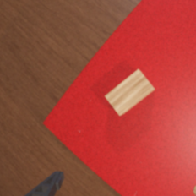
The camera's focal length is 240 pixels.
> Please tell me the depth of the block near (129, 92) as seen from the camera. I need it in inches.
It's about 14.0 in away.
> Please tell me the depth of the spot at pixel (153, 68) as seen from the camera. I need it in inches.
It's about 14.9 in away.
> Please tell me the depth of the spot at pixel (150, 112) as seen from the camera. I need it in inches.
It's about 14.9 in away.
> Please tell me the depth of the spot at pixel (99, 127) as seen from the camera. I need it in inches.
It's about 15.9 in away.
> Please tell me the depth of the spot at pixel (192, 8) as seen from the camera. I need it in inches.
It's about 14.1 in away.
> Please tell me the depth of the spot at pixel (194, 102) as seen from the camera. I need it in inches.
It's about 14.1 in away.
